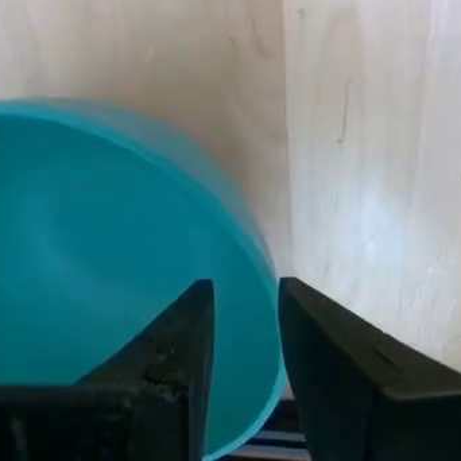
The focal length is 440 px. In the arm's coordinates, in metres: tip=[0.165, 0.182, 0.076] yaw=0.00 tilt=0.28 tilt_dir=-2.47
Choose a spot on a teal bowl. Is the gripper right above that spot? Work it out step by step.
Teal bowl: pixel (42, 213)
Spot straight below the gripper: (271, 170)
Error right in the picture ≈ -0.098 m
Error up in the picture ≈ -0.024 m
Picture right, in the arm's axes = (cos(yaw), sin(yaw)) = (cos(0.00), sin(0.00)) = (1.000, 0.000)
Picture up, in the arm's axes = (-sin(yaw), cos(yaw)) = (0.000, 1.000)
Move = error right × picture right + error up × picture up = -0.098 × (1.000, 0.000) + (-0.024) × (0.000, 1.000) = (-0.098, -0.024) m
New position = tip + move = (0.165, 0.182) + (-0.098, -0.024) = (0.067, 0.158) m
Length of the move = √((-0.098)² + (-0.024)²) = 0.101 m
Lined up (within 0.02 m)? 0.101 ≥ 0.02, so no
